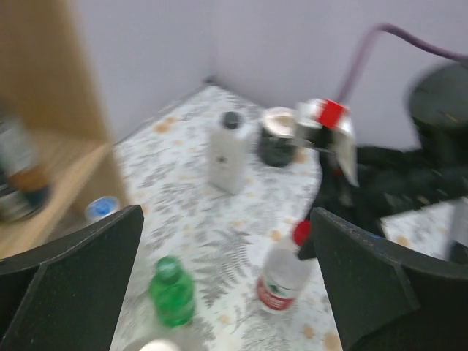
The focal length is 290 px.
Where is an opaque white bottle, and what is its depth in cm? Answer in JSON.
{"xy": [229, 133], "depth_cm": 50.0}
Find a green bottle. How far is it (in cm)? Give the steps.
Location: (171, 287)
Endpoints: (152, 298), (193, 283)
Apparent size = sqrt((193 - 152)^2 + (298 - 283)^2) = 44 px
Physical size ≈ 5.5 cm
Distance from the camera = focal length * physical size / apparent size = 290 * 5.5 / 44 = 36.2 cm
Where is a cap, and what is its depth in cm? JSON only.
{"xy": [303, 229], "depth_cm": 33.8}
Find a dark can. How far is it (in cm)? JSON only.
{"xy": [25, 188], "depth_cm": 27.9}
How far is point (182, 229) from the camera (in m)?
0.552
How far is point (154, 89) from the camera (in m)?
0.751
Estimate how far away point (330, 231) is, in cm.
12.2
